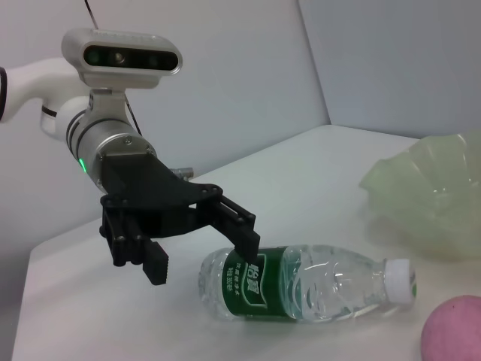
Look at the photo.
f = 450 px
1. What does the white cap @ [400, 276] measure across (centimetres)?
2.2 centimeters
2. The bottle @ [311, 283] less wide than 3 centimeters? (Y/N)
N
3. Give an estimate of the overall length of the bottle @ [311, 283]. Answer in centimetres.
17.7 centimeters
